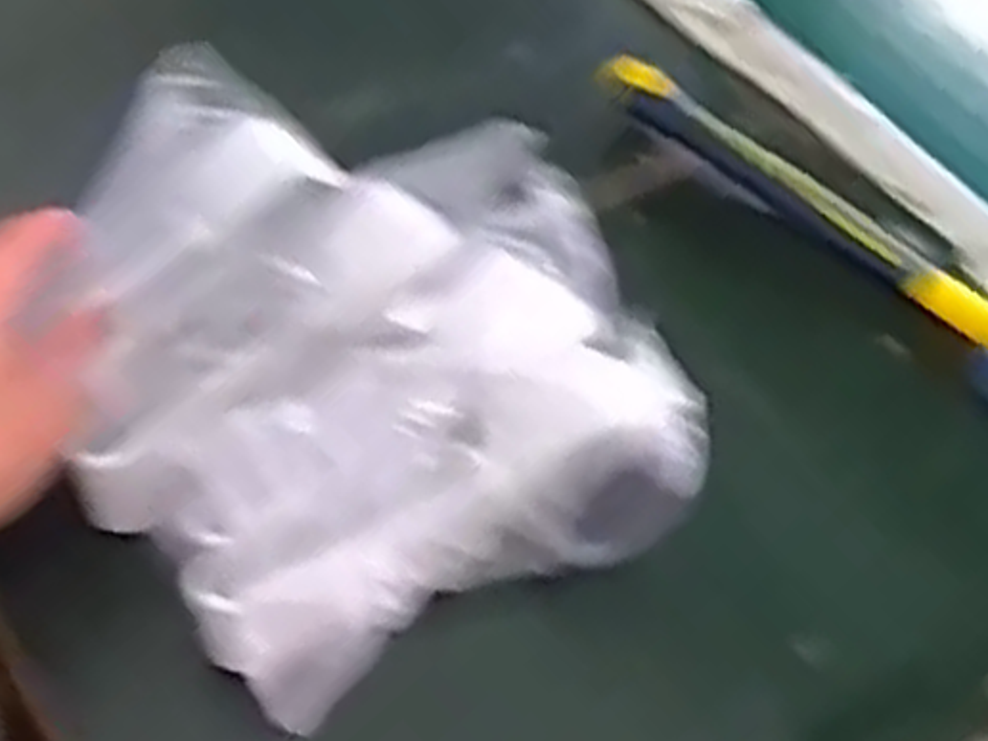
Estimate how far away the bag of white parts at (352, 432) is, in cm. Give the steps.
Opposite edges: (163, 51), (484, 587)
Real span ≈ 22.4 cm
Span in the image = sqrt((484 - 163)^2 + (587 - 51)^2) = 625 px
Focal length ≈ 1520 px
Depth = focal length * real span / span in the image = 1520 * 22.4 / 625 = 54.5 cm
